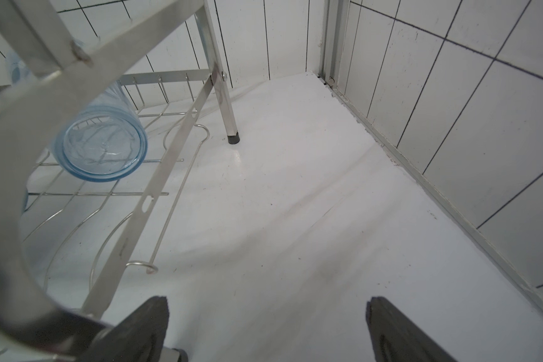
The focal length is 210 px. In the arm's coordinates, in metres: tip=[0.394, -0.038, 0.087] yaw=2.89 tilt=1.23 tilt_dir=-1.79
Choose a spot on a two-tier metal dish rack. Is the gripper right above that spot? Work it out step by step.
Two-tier metal dish rack: pixel (20, 317)
Where the gripper would land: (280, 341)
Gap right in the picture ≈ -0.069 m
Gap up in the picture ≈ -0.014 m, after correcting for the viewing angle (in raw pixels, the point is above the landing spot)
Picture right, in the arm's axes = (cos(yaw), sin(yaw)) = (cos(2.89), sin(2.89)) = (-0.969, 0.249)
Picture up, in the arm's axes = (-sin(yaw), cos(yaw)) = (-0.249, -0.969)
Move = gap right × picture right + gap up × picture up = -0.069 × (-0.969, 0.249) + (-0.014) × (-0.249, -0.969) = (0.070, -0.004) m
Target = tip + move = (0.394, -0.038) + (0.070, -0.004) = (0.464, -0.042) m
Length of the move = √(0.070² + (-0.004)²) = 0.070 m
Lined up (within 0.02 m)? 0.070 ≥ 0.02, so no
